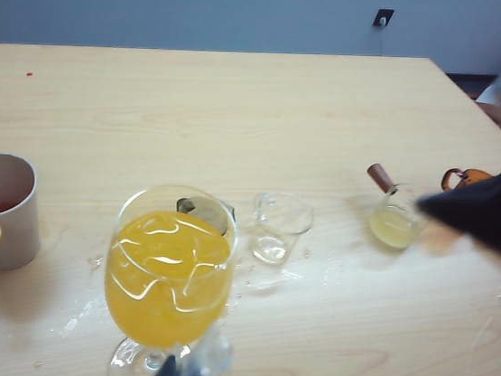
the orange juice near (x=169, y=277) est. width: 0.070 m
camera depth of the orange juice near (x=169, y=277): 0.223 m
